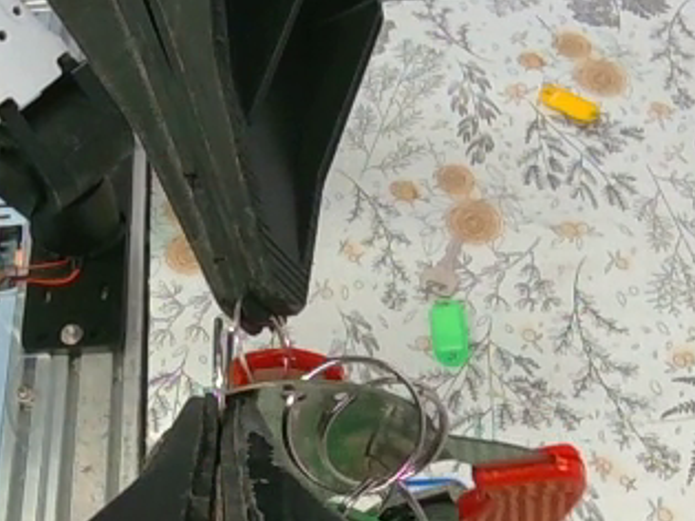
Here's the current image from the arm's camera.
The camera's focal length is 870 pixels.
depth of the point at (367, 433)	0.15 meters.
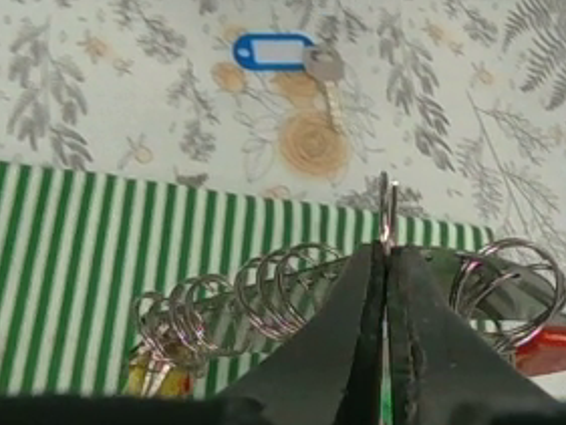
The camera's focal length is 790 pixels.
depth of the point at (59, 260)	0.37 meters.
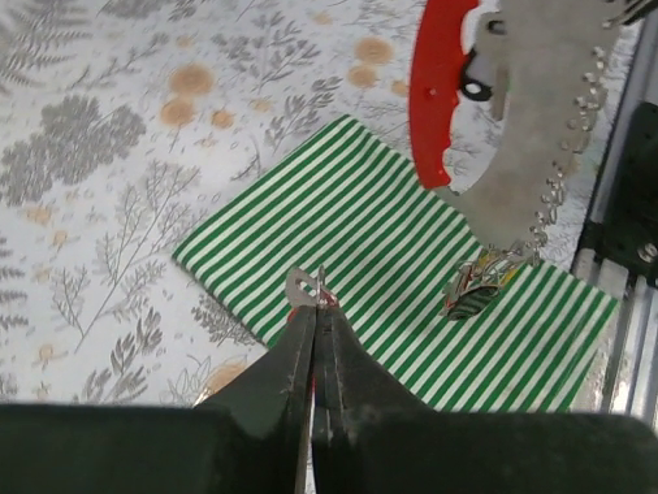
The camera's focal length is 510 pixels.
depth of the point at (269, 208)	0.39 meters.
